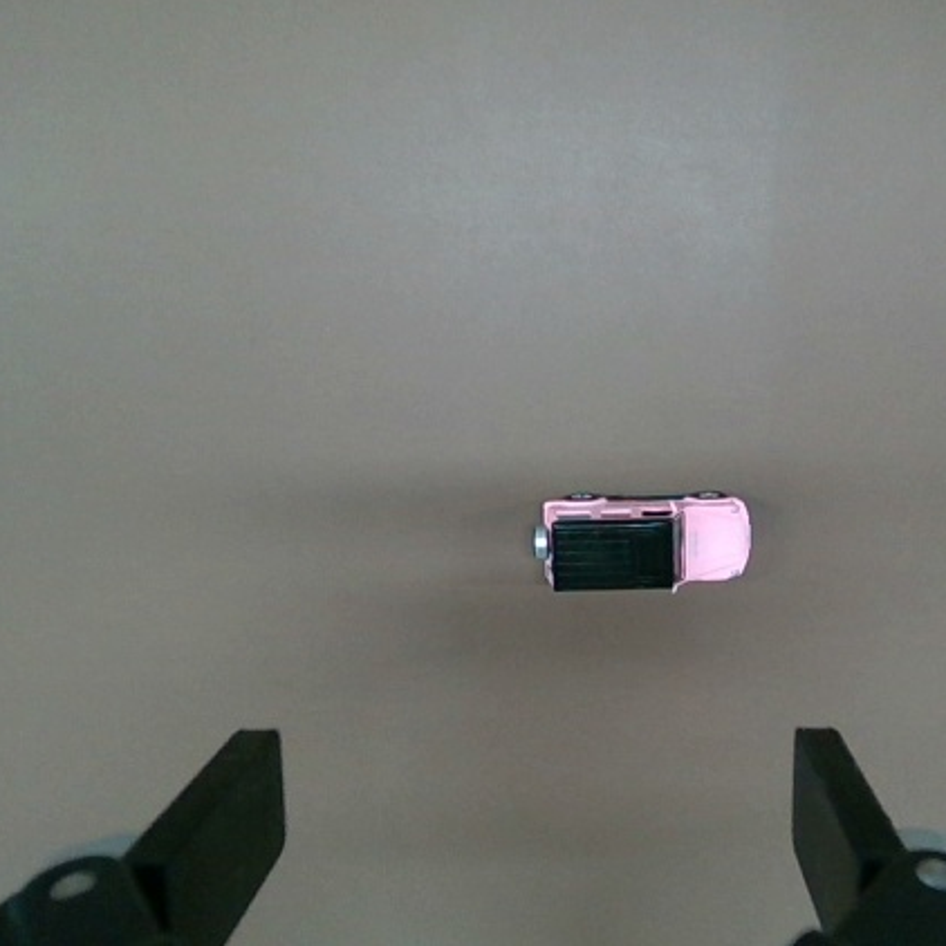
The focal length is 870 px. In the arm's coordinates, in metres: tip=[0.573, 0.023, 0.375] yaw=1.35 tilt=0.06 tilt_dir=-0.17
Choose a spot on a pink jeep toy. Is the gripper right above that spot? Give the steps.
Pink jeep toy: pixel (642, 543)
Going straight down, the gripper lands at: (576, 427)
Error right in the image ≈ 0.037 m
Error up in the image ≈ -0.060 m
Image right, in the arm's axes = (cos(yaw), sin(yaw)) = (cos(1.35), sin(1.35)) = (0.219, 0.976)
Image up, in the arm's axes = (-sin(yaw), cos(yaw)) = (-0.976, 0.219)
Move = error right * image right + error up * image up = 0.037 * (0.219, 0.976) + (-0.060) * (-0.976, 0.219) = (0.067, 0.023) m
Goal = tip + move = (0.573, 0.023) + (0.067, 0.023) = (0.640, 0.046) m
Length of the move = sqrt(0.067^2 + 0.023^2) = 0.071 m
Lined up (within 0.02 m)? 0.071 >= 0.02, so no
